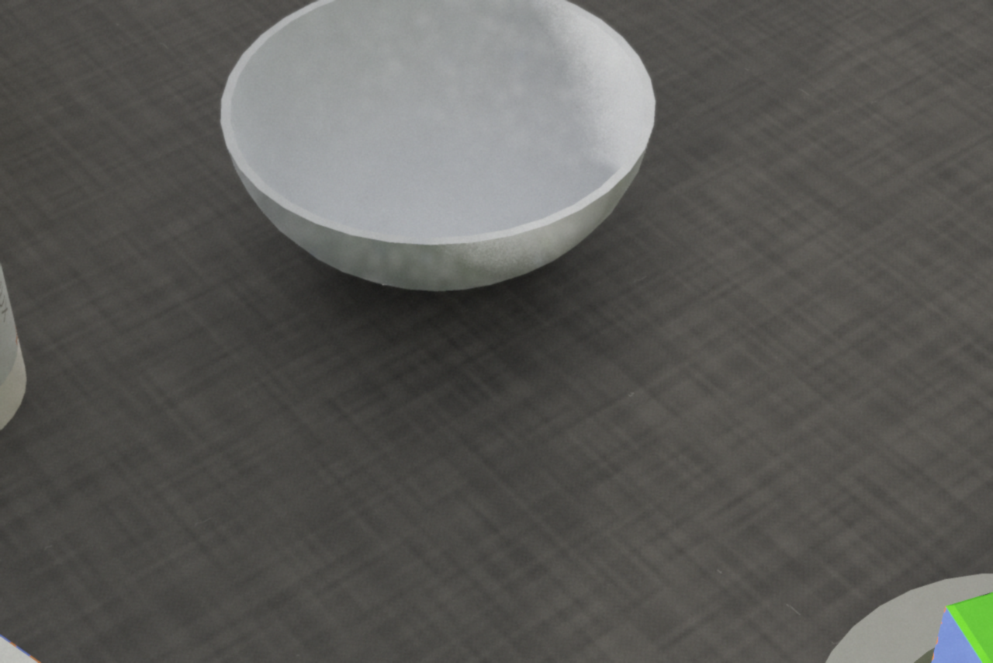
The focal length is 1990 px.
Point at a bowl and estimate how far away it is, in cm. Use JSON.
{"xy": [437, 134], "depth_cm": 68.0}
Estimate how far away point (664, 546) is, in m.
0.556
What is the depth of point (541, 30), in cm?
67.0
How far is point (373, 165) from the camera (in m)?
0.669
